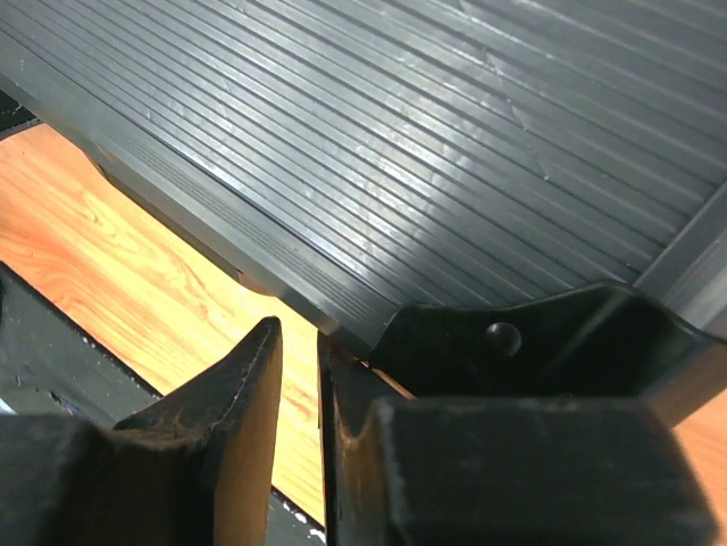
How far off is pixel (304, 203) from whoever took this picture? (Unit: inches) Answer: 3.8 inches
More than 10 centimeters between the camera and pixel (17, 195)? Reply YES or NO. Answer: YES
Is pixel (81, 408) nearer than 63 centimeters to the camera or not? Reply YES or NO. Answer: YES
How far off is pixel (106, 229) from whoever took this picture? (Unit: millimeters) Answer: 266 millimeters
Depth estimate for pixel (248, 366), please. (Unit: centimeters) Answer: 10.1 centimeters
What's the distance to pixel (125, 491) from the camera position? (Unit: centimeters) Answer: 4.5 centimeters
